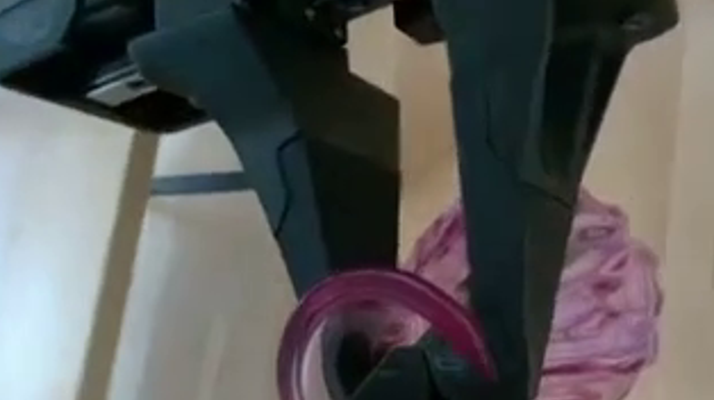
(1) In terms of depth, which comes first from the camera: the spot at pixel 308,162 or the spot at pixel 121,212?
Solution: spot at pixel 308,162
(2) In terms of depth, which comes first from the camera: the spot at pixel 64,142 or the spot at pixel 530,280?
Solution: spot at pixel 530,280
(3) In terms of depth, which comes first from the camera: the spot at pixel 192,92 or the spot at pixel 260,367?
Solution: spot at pixel 192,92
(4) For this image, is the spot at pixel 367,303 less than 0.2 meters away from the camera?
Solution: Yes
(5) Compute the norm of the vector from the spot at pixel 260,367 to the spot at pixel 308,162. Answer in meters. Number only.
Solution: 0.249
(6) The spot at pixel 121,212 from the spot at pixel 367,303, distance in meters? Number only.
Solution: 0.138
